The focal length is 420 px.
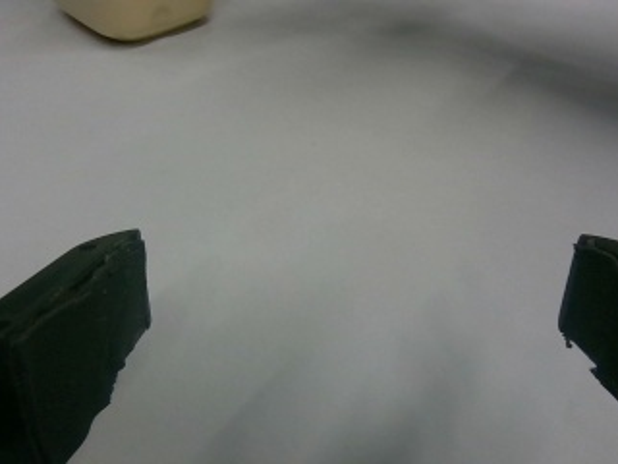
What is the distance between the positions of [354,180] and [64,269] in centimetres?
14.5

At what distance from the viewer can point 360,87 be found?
0.252m

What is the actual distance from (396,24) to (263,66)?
4.91 inches

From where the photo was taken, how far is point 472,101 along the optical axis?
0.255 metres

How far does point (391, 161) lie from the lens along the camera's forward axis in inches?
8.28

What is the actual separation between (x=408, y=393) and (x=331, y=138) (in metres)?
0.132

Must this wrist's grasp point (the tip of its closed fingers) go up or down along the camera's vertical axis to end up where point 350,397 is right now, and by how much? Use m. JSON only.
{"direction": "down", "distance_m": 0.045}

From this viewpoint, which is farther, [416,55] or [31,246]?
[416,55]

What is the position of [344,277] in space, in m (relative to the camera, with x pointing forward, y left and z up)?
(0.163, -0.014, -0.018)

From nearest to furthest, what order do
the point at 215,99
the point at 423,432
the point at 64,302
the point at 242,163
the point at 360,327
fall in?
the point at 64,302 < the point at 423,432 < the point at 360,327 < the point at 242,163 < the point at 215,99

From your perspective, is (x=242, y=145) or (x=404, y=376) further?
(x=242, y=145)

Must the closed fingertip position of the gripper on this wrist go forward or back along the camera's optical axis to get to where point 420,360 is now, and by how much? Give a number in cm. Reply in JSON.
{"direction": "forward", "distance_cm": 3.0}

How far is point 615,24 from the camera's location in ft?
1.172

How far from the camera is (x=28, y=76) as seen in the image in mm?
227

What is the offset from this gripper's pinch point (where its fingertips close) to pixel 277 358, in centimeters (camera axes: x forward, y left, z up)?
(2.6, 2.2, -3.4)

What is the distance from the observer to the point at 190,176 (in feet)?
0.622

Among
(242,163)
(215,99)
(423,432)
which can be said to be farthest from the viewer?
(215,99)

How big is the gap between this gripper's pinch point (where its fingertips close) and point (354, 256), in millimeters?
57

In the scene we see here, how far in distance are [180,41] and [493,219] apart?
216mm

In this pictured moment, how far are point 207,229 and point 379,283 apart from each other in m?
0.072

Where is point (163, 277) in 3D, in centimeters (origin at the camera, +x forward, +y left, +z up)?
(15.5, 5.4, -1.7)

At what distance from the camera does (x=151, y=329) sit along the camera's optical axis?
0.141 metres

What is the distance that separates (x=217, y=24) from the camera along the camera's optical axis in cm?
28.8

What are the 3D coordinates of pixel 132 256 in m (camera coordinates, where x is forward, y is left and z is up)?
(0.083, 0.035, -0.005)

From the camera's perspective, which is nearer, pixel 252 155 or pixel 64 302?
pixel 64 302

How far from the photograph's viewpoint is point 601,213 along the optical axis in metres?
0.200
